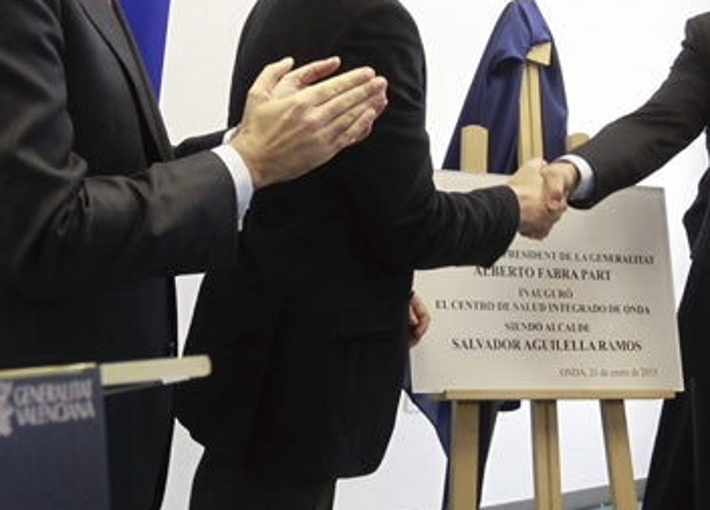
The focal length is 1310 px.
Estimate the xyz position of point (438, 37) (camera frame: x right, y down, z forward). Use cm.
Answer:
(25, -64, 384)

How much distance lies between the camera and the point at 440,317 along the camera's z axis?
2501 millimetres

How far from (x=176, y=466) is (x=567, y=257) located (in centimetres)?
129

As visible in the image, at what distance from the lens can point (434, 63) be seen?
3.84 m

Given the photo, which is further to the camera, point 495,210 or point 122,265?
point 495,210

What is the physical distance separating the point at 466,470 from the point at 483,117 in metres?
0.74

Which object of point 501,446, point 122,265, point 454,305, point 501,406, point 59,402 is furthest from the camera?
point 501,446

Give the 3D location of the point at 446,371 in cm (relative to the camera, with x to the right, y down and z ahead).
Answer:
(17, 22, 247)

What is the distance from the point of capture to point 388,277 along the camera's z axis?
2.02 meters

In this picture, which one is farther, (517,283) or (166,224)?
(517,283)

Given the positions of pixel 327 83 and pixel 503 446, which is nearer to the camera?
pixel 327 83

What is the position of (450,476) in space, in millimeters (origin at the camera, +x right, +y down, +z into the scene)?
(180, 418, 2531)

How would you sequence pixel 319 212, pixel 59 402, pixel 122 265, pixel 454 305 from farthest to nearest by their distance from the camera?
1. pixel 454 305
2. pixel 319 212
3. pixel 122 265
4. pixel 59 402

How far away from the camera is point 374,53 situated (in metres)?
1.86

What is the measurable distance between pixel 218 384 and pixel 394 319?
0.29 m

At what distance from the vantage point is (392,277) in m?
2.03

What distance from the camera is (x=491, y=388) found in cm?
251

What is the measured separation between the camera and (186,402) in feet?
6.75

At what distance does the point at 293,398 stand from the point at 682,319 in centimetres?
123

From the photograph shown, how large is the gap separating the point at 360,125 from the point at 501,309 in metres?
1.09

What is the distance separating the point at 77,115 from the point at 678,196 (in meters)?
3.65

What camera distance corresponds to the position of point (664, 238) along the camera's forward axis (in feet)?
8.99

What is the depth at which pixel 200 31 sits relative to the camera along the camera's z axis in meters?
3.32
